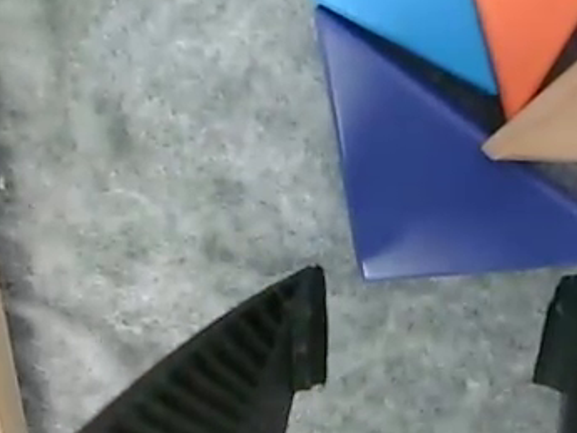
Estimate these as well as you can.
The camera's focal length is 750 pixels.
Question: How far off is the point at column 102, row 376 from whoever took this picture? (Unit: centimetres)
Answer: 15.8 cm

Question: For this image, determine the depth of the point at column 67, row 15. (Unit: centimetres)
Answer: 13.2 cm

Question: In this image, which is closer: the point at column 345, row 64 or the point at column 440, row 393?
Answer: the point at column 345, row 64

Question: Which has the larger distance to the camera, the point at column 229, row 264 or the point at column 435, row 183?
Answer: the point at column 229, row 264

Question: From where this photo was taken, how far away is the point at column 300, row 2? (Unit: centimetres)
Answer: 12.6 cm

